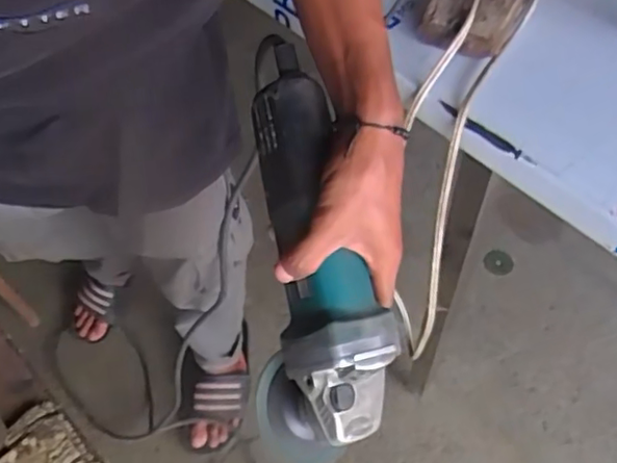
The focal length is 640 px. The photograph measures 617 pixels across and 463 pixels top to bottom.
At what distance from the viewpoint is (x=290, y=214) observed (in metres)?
0.46

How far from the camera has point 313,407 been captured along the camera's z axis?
447mm

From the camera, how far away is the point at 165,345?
129.1cm

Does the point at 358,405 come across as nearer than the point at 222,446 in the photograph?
Yes

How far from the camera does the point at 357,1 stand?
43.4 cm

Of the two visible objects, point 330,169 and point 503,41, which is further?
point 503,41

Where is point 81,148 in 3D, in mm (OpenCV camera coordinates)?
(-190, -70, 544)

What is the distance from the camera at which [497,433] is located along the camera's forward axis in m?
1.23

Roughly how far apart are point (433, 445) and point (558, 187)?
82.3 centimetres

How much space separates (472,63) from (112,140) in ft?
1.10

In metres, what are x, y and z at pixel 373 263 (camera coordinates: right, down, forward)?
(0.047, 0.023, 0.456)

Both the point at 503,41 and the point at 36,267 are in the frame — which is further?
the point at 36,267

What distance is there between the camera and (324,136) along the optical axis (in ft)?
1.52

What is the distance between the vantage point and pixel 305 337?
0.44 meters

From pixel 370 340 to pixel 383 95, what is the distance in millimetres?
166

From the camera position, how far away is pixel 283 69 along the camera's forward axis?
1.599 feet

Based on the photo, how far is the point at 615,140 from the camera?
1.983 ft

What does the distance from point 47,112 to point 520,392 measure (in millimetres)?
1074

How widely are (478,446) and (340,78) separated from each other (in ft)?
3.20

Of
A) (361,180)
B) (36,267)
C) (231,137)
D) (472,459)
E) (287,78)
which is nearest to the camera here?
(361,180)

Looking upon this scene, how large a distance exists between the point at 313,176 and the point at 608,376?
3.527ft

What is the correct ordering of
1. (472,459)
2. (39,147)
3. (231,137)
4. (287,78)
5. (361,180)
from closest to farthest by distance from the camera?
(361,180) < (287,78) < (39,147) < (231,137) < (472,459)

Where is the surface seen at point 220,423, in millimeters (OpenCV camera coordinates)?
(-167, 366, 1228)
